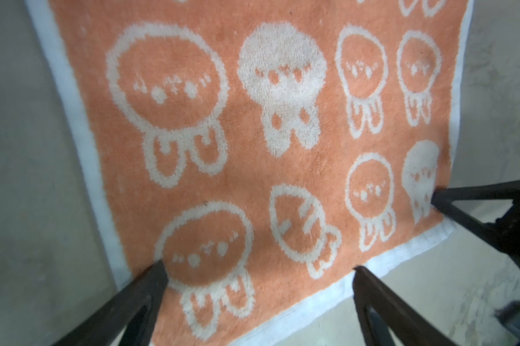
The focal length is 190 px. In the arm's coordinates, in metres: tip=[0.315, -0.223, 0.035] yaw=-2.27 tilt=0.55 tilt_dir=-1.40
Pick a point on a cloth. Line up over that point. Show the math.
Cloth: pixel (263, 123)
Where the gripper would land: (243, 258)
Error right in the picture ≈ 0.011 m
Error up in the picture ≈ 0.073 m
Picture right, in the arm's axes = (cos(yaw), sin(yaw)) = (cos(-2.27), sin(-2.27)) = (-0.644, -0.765)
Picture up, in the arm's axes = (-sin(yaw), cos(yaw)) = (0.765, -0.644)
Move = error right * picture right + error up * picture up = 0.011 * (-0.644, -0.765) + 0.073 * (0.765, -0.644) = (0.049, -0.055) m
New position = tip + move = (0.315, -0.223) + (0.049, -0.055) = (0.364, -0.278) m
Distance to move = sqrt(0.049^2 + (-0.055)^2) = 0.074 m
Lined up before moving (within 0.02 m)? 0.074 >= 0.02, so no
